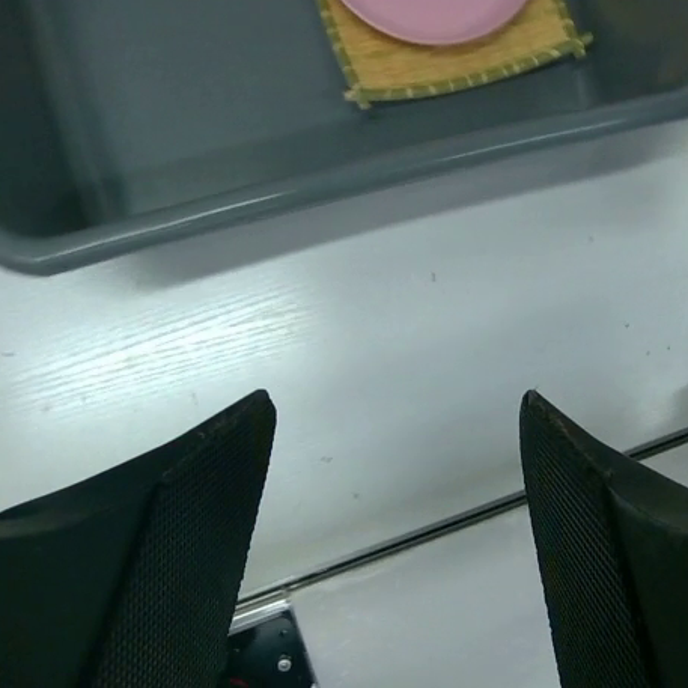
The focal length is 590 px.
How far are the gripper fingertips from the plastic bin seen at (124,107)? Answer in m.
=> ~0.447m
